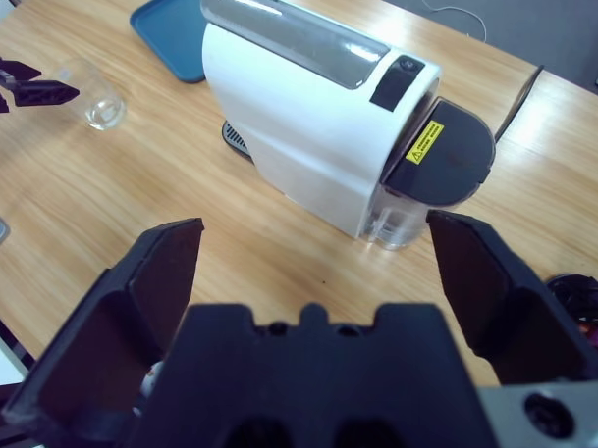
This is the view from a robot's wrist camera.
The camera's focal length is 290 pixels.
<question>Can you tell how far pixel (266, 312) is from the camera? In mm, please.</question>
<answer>Looks like 378 mm.</answer>
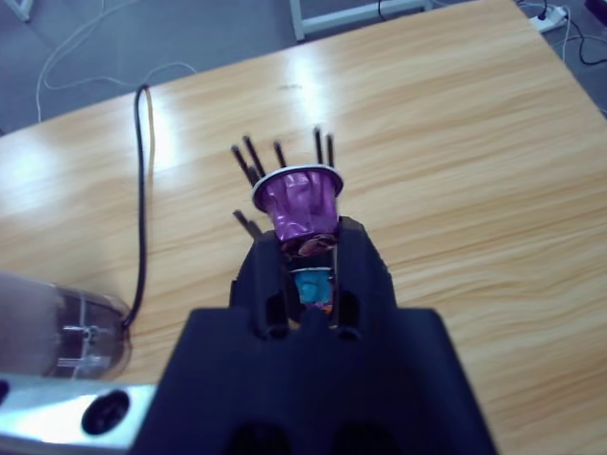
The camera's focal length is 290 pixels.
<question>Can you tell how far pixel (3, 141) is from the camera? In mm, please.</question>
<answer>Looks like 467 mm.</answer>
